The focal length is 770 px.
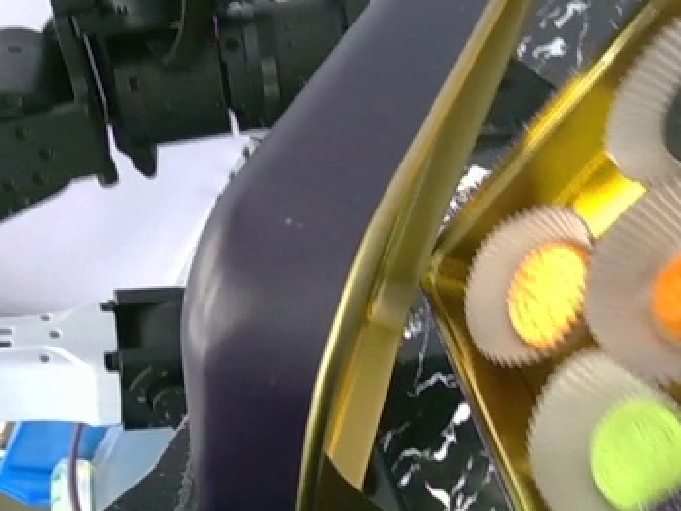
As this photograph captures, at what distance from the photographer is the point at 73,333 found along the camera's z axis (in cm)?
44.2

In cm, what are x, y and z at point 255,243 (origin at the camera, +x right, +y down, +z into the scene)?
(-0.8, -0.1, 7.5)

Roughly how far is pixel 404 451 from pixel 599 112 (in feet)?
0.694

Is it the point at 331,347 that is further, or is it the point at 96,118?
the point at 96,118

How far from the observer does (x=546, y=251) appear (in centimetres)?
35.9

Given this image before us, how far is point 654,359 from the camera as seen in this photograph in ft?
1.002

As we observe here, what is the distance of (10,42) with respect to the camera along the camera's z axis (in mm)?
341

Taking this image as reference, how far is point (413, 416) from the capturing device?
44.8cm

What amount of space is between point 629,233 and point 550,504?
0.374 ft

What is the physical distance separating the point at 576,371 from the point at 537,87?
0.415ft

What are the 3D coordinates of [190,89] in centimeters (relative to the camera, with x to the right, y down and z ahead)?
(-6.6, -7.2, 33.7)

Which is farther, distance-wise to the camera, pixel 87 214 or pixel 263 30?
pixel 87 214

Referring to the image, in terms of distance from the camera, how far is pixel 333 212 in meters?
0.076

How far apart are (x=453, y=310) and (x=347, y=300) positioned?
1.065 ft

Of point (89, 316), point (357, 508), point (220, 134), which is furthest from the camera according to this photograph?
point (89, 316)

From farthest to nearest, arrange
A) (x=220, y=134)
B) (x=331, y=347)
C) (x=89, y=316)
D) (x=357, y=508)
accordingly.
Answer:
1. (x=89, y=316)
2. (x=220, y=134)
3. (x=357, y=508)
4. (x=331, y=347)

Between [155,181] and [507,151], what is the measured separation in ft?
1.519

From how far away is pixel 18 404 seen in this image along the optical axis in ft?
1.425

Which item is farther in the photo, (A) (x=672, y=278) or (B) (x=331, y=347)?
(A) (x=672, y=278)

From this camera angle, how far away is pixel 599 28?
0.409m

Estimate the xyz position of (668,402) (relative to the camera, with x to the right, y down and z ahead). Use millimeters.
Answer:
(123, 56, 299)

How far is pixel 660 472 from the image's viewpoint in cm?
29.3

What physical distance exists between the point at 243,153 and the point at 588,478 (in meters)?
0.529
